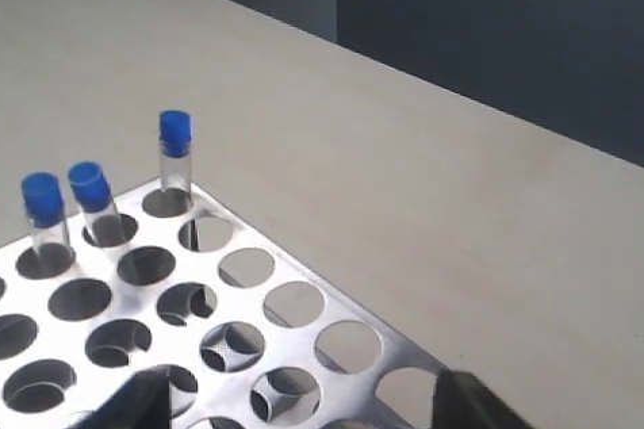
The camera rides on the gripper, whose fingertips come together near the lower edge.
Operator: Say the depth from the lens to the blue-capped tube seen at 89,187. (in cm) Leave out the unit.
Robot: 22.3
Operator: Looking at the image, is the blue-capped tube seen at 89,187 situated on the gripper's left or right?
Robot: left
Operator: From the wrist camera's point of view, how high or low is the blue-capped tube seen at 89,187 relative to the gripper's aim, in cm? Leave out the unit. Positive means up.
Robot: 1.0
